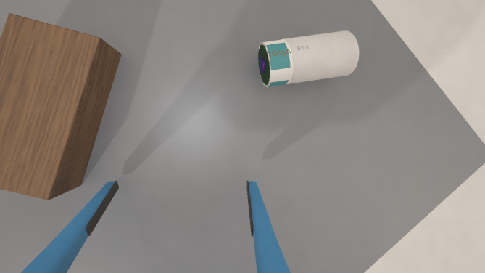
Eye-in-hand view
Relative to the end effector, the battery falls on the right.
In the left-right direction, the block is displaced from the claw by 6.4 centimetres left.
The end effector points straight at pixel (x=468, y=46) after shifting 19.0 centimetres right and 6.7 centimetres up.
